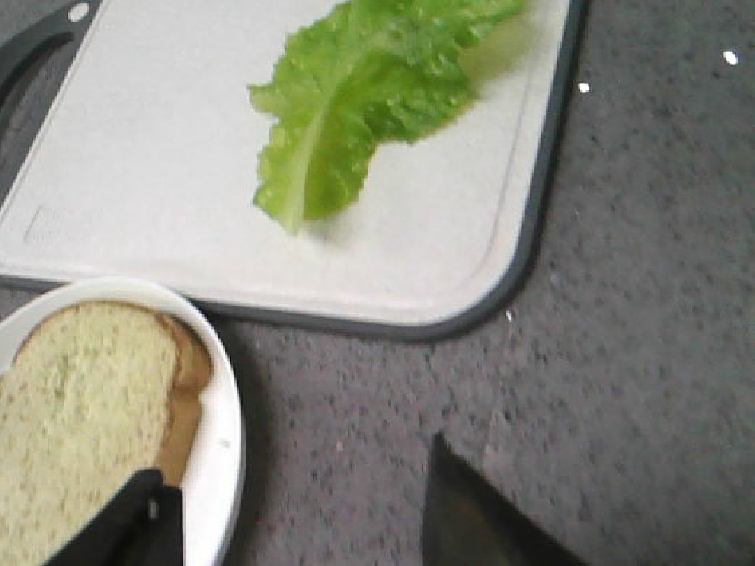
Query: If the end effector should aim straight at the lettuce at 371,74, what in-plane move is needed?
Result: right 1.4 inches, then up 2.4 inches
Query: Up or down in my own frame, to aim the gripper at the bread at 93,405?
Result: down
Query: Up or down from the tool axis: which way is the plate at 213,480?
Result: down
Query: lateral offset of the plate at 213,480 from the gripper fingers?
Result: left 1.3 inches
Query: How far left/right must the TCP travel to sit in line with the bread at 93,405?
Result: left 3.5 inches
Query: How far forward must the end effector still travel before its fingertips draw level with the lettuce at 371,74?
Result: 9.9 inches
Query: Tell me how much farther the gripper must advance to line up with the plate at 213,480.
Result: 5.9 inches
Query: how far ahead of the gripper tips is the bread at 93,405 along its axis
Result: 7.2 inches
